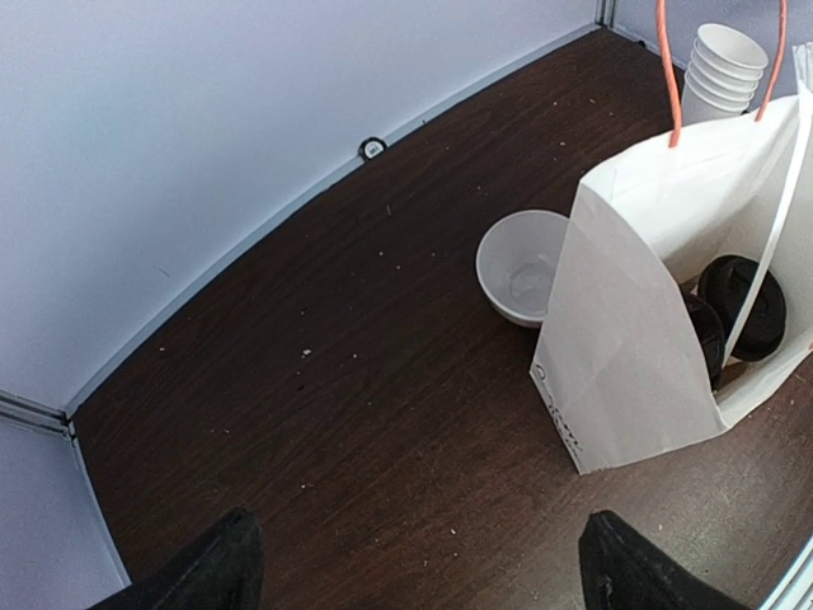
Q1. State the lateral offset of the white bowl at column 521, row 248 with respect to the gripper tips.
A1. 9.9 centimeters to the right

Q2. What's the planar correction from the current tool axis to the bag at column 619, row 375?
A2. 10.0 centimeters to the right, 2.2 centimeters down

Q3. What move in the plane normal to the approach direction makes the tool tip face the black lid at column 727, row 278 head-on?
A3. 23.0 centimeters to the right, 0.5 centimeters up

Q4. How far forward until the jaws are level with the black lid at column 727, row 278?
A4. 19.2 centimeters

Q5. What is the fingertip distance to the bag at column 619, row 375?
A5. 14.8 centimeters

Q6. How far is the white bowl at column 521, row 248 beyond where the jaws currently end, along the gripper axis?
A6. 34.7 centimeters

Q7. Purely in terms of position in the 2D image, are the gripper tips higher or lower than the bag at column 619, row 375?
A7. lower

